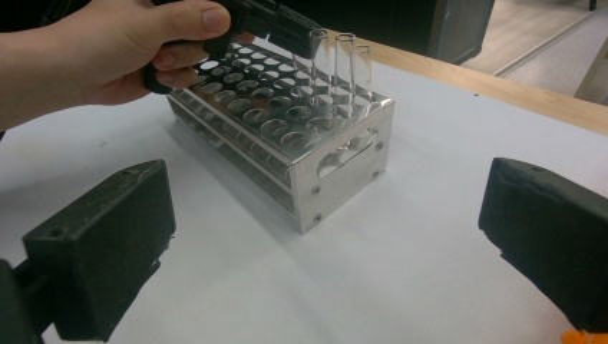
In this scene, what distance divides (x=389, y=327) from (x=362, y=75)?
17.0 centimetres

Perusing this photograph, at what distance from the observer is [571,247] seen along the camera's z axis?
63 millimetres

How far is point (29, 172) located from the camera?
0.33 meters

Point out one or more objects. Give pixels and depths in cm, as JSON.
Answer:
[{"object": "rack", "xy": [344, 154], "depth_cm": 23.2}]

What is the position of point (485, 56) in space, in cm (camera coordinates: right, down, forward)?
(113.3, -71.8, 192.8)

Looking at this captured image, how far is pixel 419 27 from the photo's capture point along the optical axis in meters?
1.35

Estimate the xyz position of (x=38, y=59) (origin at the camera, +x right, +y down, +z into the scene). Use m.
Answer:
(-0.182, -0.077, 0.212)

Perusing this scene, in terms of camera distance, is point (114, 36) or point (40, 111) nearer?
point (114, 36)

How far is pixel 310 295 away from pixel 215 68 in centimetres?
23.0

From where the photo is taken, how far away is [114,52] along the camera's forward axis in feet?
0.71

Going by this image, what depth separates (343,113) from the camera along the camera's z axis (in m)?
0.23

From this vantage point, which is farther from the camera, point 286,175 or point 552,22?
point 552,22

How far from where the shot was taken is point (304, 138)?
210 millimetres

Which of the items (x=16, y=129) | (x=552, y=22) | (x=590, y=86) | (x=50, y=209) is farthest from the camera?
(x=552, y=22)

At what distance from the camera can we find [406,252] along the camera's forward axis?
0.22m

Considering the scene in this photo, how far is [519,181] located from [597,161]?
28.7 centimetres

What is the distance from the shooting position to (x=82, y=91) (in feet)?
0.77

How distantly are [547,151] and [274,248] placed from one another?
26.5cm
